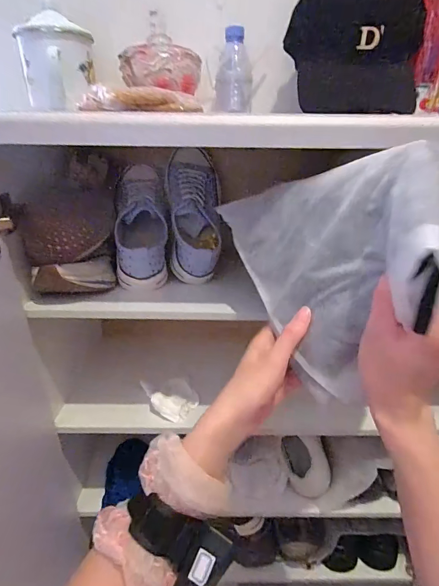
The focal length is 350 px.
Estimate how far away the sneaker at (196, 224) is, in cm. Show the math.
Opposite edges: (191, 148), (196, 283)
Physical span parallel to the image plane: about 22.8 cm
Apparent span = sqrt((196 - 191)^2 + (283 - 148)^2) = 135 px
Depth = focal length * physical span / apparent span = 350 * 22.8 / 135 = 59.1 cm
